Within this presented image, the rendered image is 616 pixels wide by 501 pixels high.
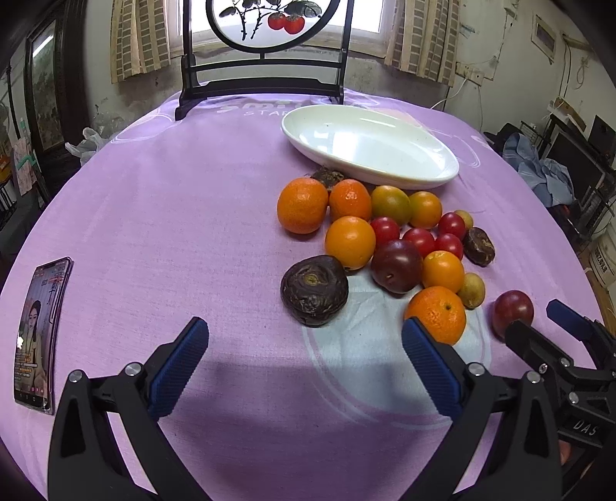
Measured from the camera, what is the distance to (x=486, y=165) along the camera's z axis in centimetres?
34.6

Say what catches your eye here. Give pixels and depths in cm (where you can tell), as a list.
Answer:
- empty white oval plate (370, 145): 32.0 cm
- phone (39, 335)
- wrinkled dark fruit (315, 290): 14.2 cm
- purple tablecloth (173, 216): 20.0 cm

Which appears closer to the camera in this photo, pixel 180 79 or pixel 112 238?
pixel 112 238

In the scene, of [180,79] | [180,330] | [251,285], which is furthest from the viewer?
[180,79]

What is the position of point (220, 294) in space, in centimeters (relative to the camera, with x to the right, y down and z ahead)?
(-5.9, 2.8, 15.6)

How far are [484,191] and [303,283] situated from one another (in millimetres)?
336

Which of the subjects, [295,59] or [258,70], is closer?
[295,59]

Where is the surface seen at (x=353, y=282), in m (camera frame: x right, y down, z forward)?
(0.036, 0.021, 0.172)

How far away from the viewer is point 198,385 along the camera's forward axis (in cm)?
11.5

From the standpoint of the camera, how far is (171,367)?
0.233 feet

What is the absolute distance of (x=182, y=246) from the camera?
0.588ft

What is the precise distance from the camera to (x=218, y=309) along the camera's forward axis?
14.9 cm

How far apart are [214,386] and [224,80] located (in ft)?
1.839

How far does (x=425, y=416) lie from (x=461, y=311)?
71 millimetres

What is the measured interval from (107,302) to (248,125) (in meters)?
0.325

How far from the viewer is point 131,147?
0.288 m

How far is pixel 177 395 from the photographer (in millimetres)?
71

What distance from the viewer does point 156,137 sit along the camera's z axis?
31.1 centimetres
